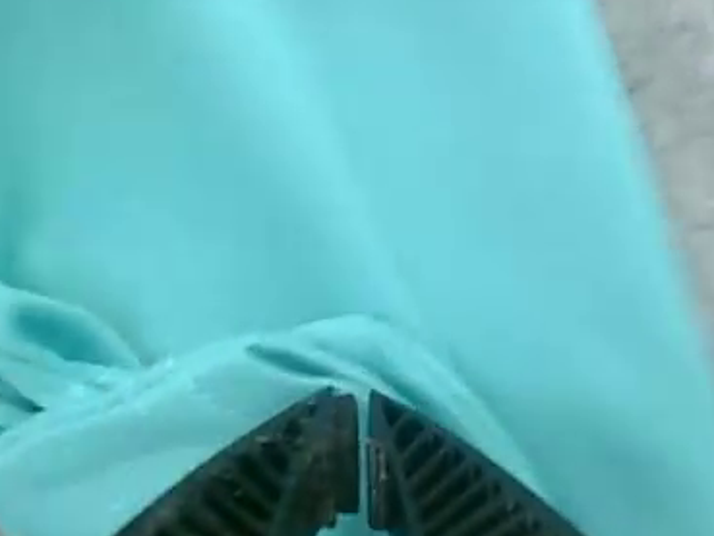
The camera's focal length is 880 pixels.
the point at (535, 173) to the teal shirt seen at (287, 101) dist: 0.040 meters
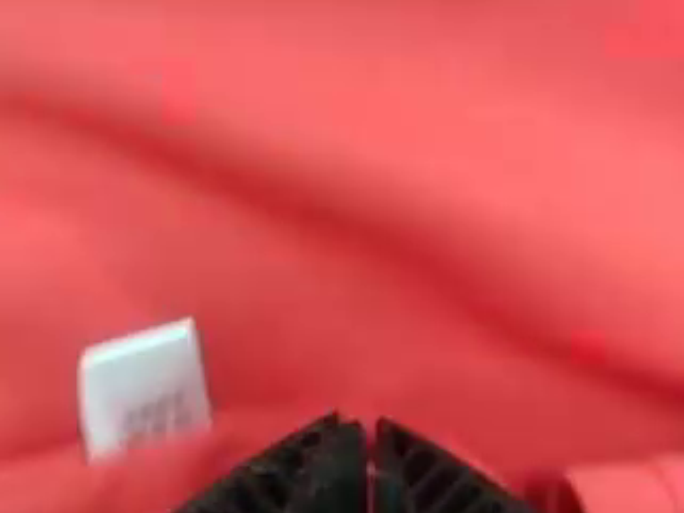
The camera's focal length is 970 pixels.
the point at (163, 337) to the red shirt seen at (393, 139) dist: 0.047 meters
